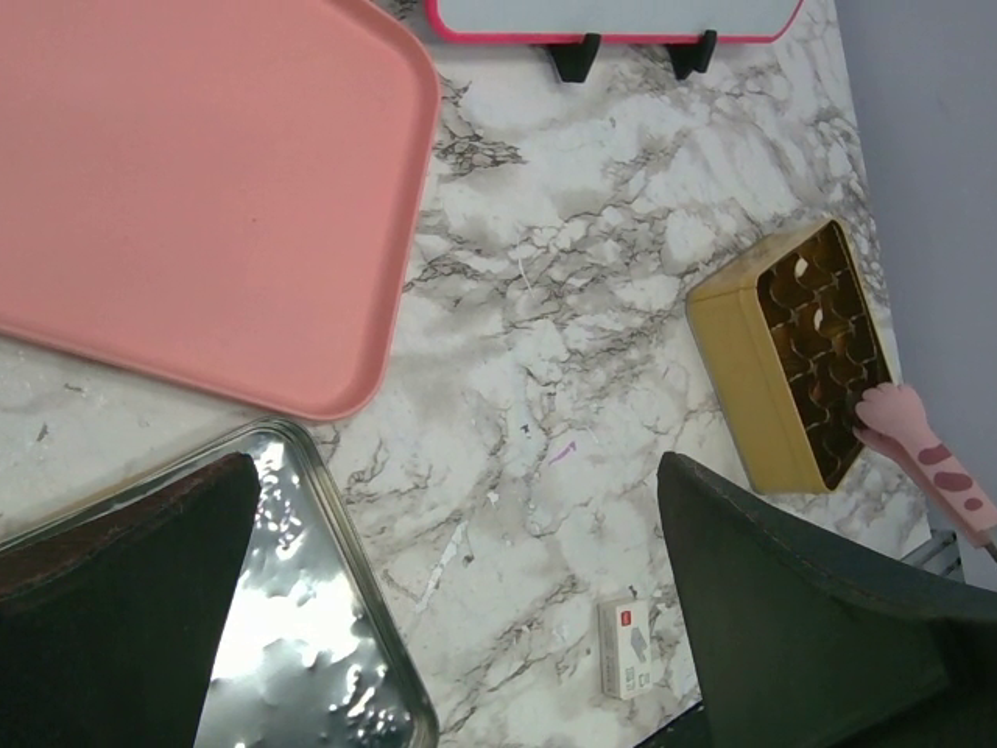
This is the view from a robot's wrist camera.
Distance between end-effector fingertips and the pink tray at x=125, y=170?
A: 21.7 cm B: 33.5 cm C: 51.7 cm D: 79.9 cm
A
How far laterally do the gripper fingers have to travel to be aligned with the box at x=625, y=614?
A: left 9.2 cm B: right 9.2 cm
B
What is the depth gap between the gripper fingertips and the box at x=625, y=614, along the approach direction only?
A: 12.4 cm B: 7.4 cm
B
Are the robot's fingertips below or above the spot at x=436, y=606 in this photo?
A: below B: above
B
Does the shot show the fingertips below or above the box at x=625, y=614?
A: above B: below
A
